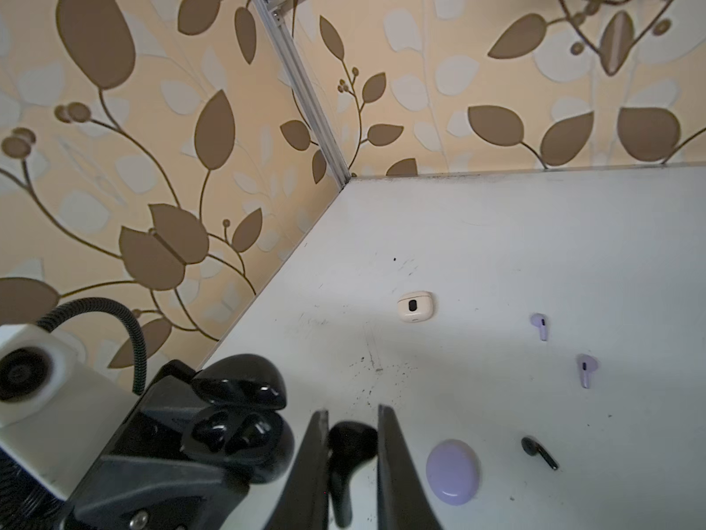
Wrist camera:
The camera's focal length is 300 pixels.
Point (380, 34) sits 22 inches from the camera.
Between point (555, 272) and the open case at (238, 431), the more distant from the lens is point (555, 272).
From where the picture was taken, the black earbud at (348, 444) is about 4 inches away.
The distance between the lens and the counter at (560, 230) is 18 inches.
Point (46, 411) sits 6 inches from the camera.
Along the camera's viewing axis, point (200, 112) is 23 inches out.
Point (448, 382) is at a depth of 15 inches.
